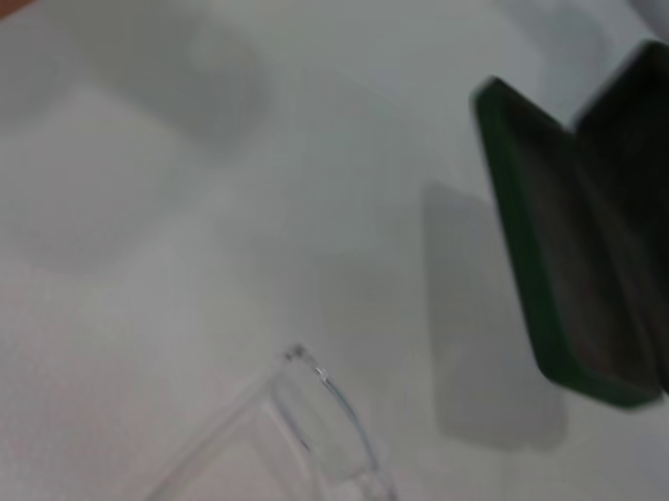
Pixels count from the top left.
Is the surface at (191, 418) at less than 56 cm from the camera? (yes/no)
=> yes
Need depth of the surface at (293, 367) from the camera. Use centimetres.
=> 32.8 cm
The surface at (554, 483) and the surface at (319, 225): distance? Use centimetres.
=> 21.9 cm
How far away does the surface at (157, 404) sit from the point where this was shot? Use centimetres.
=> 28.8 cm
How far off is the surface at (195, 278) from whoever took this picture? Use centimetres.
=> 31.4 cm
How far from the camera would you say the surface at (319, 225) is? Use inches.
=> 14.2 in
